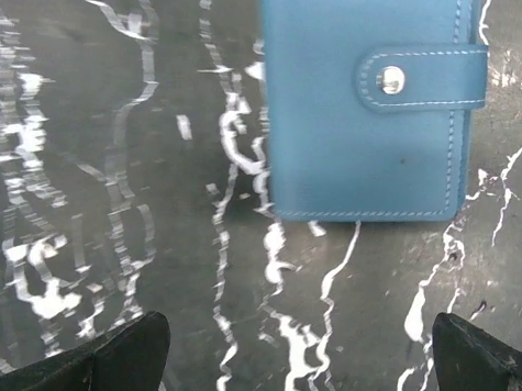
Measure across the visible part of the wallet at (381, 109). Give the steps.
Real span ≈ 7.4 cm
Endpoints: (268, 109), (471, 109)
Apparent span = 471 - 268 = 203 px
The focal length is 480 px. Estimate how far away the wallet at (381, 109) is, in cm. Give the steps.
Depth = focal length * real span / apparent span = 480 * 7.4 / 203 = 17.5 cm
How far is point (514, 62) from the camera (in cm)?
18.0
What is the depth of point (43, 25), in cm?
19.0
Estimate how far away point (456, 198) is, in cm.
18.1
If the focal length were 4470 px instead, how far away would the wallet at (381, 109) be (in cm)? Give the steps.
Depth = focal length * real span / apparent span = 4470 * 7.4 / 203 = 162.9 cm
